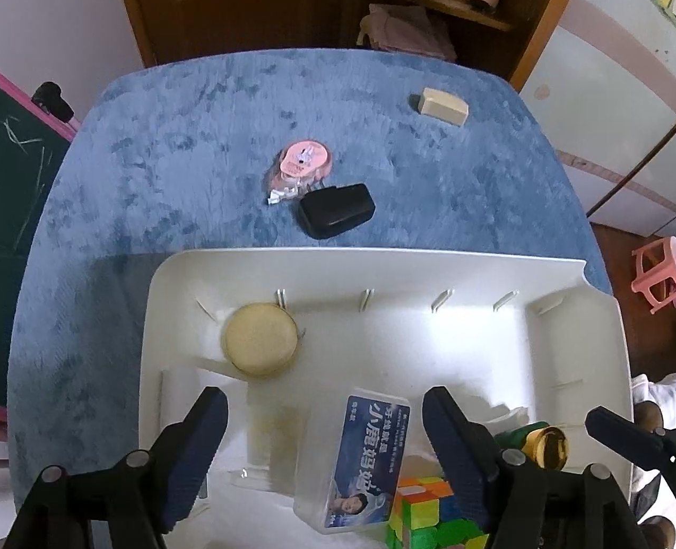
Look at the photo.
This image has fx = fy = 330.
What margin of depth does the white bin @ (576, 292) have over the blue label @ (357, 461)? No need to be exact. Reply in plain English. Relative to the camera, the white bin @ (576, 292) is deeper than the blue label @ (357, 461) by 57mm.
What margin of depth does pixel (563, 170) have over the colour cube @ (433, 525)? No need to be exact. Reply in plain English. Relative to the camera, pixel (563, 170) is deeper than the colour cube @ (433, 525) by 209mm.
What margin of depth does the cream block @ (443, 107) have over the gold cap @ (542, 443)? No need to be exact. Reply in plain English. Relative to the camera, the cream block @ (443, 107) is deeper than the gold cap @ (542, 443) by 199mm.
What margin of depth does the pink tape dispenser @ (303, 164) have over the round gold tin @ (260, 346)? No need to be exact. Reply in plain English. Relative to the camera, the pink tape dispenser @ (303, 164) is deeper than the round gold tin @ (260, 346) by 70mm.
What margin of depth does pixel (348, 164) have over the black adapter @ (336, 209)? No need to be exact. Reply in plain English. Relative to the camera, pixel (348, 164) is deeper than the black adapter @ (336, 209) by 47mm.
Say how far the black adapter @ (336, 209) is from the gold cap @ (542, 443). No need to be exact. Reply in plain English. The segment joining the black adapter @ (336, 209) and the gold cap @ (542, 443) has a length of 215mm.
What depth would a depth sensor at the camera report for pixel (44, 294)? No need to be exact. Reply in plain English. In camera coordinates, pixel (44, 294) has a depth of 219mm.
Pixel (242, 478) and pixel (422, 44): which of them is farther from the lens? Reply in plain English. Of the pair pixel (242, 478) and pixel (422, 44), the one farther out is pixel (422, 44).
